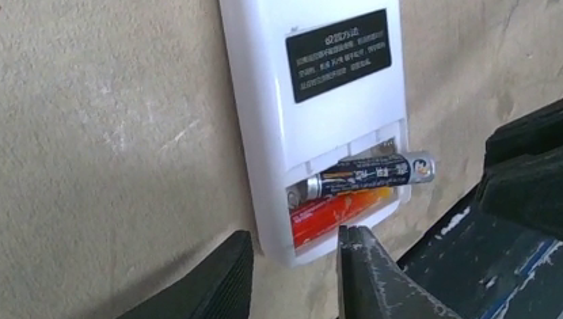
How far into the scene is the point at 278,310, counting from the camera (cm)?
18.5 centimetres

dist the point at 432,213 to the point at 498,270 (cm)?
6.2 centimetres

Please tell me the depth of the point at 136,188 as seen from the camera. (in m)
0.145 metres

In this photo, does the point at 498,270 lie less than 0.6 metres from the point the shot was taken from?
yep

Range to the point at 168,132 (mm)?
147 millimetres

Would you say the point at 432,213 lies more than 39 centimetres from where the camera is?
nope

